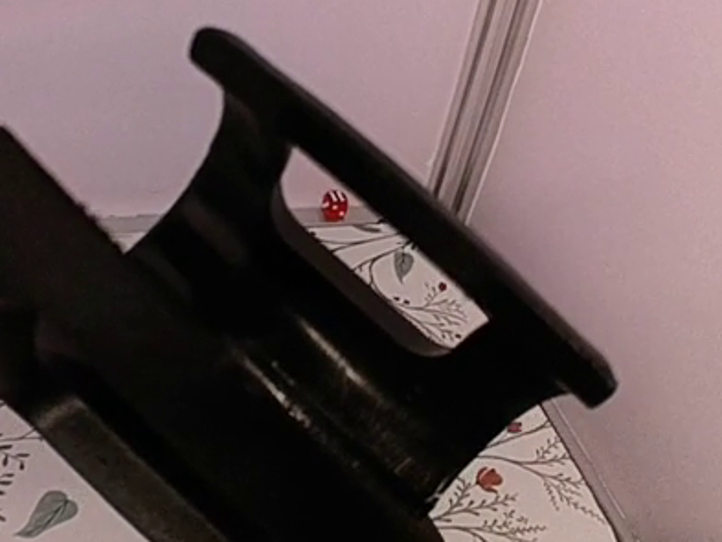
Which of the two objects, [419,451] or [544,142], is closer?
[419,451]

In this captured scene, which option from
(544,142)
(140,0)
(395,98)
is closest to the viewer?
(140,0)

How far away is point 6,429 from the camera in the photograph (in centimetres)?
27.5

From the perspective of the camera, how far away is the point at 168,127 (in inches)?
16.10

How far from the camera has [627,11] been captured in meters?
0.33

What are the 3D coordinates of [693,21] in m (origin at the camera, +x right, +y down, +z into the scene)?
(0.184, -0.131, 0.290)

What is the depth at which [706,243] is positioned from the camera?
303 millimetres

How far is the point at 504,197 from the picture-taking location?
47.9 cm

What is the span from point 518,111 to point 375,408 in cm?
42.4

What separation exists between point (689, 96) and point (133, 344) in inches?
13.20

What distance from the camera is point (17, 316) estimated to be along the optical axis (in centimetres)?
5.3

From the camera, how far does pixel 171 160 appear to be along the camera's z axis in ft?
1.40

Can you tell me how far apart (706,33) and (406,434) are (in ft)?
1.04

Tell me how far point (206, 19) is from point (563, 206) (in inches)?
10.56

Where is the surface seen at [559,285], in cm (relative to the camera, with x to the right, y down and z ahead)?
(13.9, 1.1, 42.4)

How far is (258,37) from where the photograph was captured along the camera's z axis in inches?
15.26

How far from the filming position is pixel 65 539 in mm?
242

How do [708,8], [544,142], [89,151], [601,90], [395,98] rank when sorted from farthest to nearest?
1. [395,98]
2. [544,142]
3. [89,151]
4. [601,90]
5. [708,8]

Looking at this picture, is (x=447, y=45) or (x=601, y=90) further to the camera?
(x=447, y=45)

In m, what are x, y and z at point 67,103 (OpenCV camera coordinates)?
(-0.192, -0.108, 0.369)

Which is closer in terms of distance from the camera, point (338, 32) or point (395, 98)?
point (338, 32)

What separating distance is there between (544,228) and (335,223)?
158 mm

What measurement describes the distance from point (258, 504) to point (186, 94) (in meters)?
0.38
